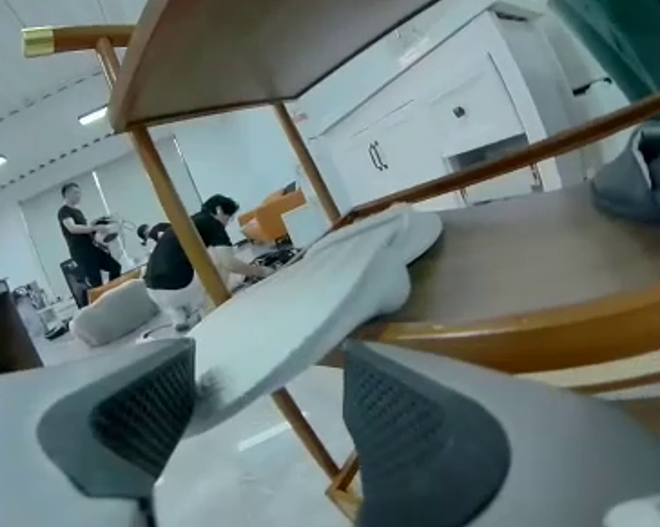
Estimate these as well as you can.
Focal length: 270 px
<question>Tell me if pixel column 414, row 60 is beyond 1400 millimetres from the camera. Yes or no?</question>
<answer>no</answer>
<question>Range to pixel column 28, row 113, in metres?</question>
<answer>roughly 1.73 metres</answer>
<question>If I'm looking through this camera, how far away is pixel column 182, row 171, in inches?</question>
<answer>roughly 169 inches</answer>
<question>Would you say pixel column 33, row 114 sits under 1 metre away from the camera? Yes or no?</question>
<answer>no</answer>
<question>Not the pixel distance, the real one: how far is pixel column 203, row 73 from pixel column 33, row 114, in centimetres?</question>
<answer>roughly 419 centimetres</answer>
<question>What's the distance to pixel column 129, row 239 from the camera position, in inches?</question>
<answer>roughly 163 inches</answer>
